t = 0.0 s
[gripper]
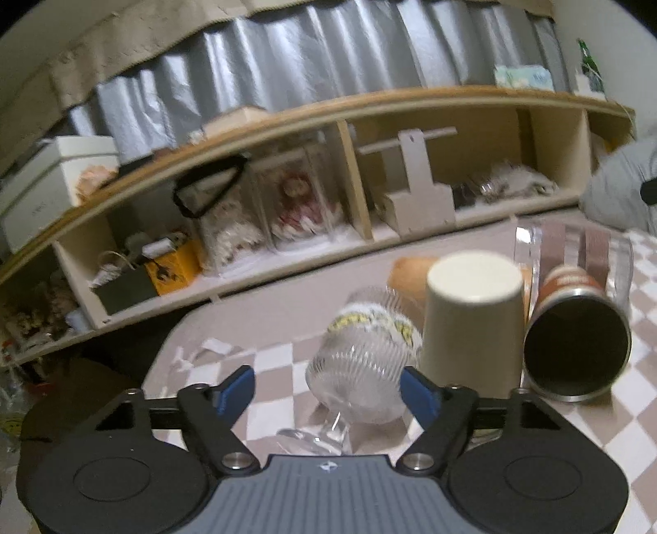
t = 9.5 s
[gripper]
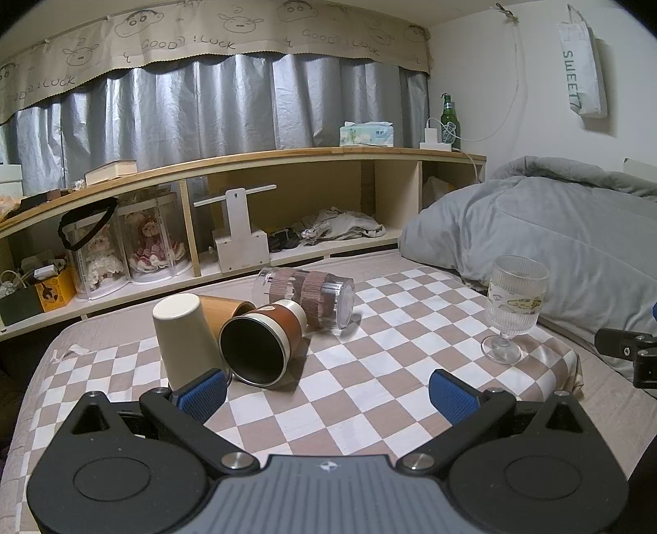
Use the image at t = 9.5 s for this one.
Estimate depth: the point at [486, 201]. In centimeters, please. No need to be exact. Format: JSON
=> {"answer_cm": 68}
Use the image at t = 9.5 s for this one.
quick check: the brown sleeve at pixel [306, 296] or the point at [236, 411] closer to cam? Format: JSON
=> {"answer": "point at [236, 411]"}
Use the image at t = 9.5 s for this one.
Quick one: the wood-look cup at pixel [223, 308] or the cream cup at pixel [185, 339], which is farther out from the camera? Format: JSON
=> {"answer": "wood-look cup"}
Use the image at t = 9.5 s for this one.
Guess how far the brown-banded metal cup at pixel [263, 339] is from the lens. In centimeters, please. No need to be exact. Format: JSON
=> {"answer_cm": 32}
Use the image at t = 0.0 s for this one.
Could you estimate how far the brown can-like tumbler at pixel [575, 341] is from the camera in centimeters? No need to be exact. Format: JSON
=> {"answer_cm": 15}
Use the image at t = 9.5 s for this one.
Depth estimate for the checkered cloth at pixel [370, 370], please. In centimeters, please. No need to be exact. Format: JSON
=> {"answer_cm": 35}
